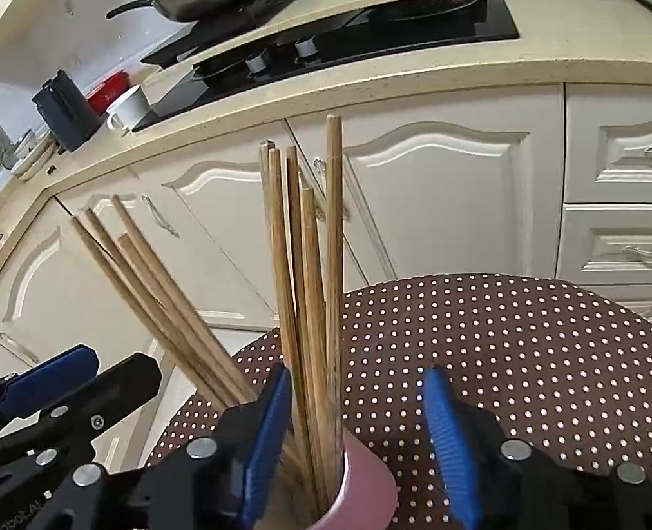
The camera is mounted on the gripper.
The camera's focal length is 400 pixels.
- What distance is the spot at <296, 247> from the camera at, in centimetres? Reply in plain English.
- In camera coordinates, the spot at <296, 247> has a depth of 15.6 cm.
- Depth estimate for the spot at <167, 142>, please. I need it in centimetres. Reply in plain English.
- The estimated depth of the spot at <167, 142> from the camera is 64.3 cm.
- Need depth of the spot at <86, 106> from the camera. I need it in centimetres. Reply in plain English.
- Seen from the camera, the spot at <86, 106> lies at a depth of 92.1 cm.
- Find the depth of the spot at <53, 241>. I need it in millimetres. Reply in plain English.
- From the viewpoint of this photo, the spot at <53, 241> is 906 mm away.
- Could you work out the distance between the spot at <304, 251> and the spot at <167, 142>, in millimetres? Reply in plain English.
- From the spot at <304, 251> to the spot at <167, 142> it is 600 mm.
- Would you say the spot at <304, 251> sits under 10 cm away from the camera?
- No
